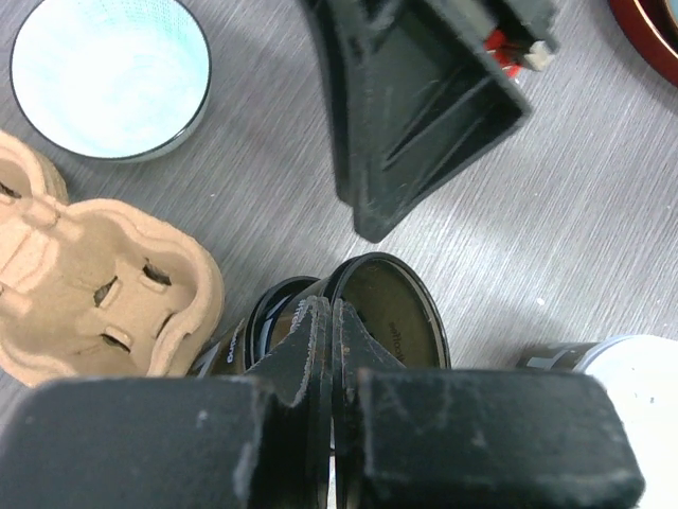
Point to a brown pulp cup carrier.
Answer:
[95,296]

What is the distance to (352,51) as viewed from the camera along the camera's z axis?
0.127 m

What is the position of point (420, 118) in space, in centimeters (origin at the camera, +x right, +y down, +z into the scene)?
(2.9, -5.0, 15.1)

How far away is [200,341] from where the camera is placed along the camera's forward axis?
0.231 meters

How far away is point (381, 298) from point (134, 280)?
0.515 ft

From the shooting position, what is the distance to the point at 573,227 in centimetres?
31.9

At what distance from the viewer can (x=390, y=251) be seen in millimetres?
304

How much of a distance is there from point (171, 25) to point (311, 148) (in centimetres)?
11.9

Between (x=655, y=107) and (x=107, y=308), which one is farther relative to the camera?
(x=655, y=107)

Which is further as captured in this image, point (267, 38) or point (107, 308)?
point (267, 38)

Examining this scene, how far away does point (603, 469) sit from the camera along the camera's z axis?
30 mm

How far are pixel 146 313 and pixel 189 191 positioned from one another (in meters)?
0.091

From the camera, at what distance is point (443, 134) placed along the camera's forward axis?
15.7 centimetres

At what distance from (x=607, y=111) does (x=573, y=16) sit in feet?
0.275

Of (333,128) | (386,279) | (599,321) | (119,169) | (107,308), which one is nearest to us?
(333,128)

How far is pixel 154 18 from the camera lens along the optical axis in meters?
0.264

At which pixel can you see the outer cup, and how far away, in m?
[397,318], 0.215 m

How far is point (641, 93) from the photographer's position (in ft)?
1.103

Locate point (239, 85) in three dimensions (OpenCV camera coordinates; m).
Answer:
(-0.074, -0.126, 0.306)
